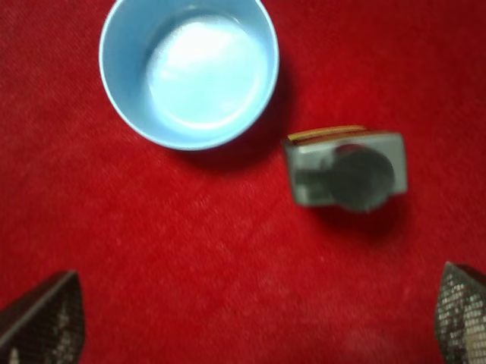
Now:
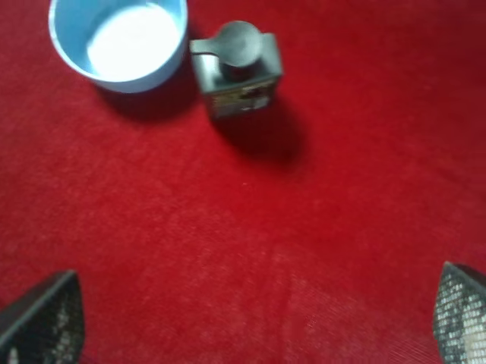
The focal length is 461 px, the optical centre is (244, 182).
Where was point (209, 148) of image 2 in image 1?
[284, 210]
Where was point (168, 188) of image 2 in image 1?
[230, 251]
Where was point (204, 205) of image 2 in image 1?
[271, 276]
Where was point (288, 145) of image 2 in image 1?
[382, 217]
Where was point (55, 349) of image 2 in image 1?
on the gripper
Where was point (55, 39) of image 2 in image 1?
[105, 83]
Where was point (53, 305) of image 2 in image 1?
on the gripper
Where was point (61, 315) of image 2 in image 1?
on the gripper
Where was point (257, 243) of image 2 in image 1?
[328, 327]
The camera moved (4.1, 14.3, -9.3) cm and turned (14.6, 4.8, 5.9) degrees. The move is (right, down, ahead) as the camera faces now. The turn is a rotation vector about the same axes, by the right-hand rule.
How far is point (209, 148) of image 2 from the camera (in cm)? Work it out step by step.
In image 1: (284, 210)
Lens distortion: small
With the camera's turn undone = (284, 210) rotated by (-14.6, -4.8, -5.9) degrees = (255, 329)
Disparity in y = 329 − 148 = 181 px
Pixels from centre = 329 − 182 = 147 px
Depth = (focal length × move down − pixels from centre × move ahead) ÷ disparity = (461 × 14.3 − 147 × (-9.3)) ÷ 181 = (6592.3 − (-1367.1)) ÷ 181 = 7959.4 ÷ 181 = 44.0 cm
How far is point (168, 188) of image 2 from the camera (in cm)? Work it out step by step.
In image 1: (230, 251)
Lens distortion: small
With the camera's turn undone = (230, 251) rotated by (-14.6, -4.8, -5.9) degrees = (203, 383)
Disparity in y = 383 − 188 = 195 px
Pixels from centre = 383 − 182 = 201 px
Depth = (focal length × move down − pixels from centre × move ahead) ÷ disparity = (461 × 14.3 − 201 × (-9.3)) ÷ 195 = (6592.3 − (-1869.3)) ÷ 195 = 8461.6 ÷ 195 = 43.4 cm
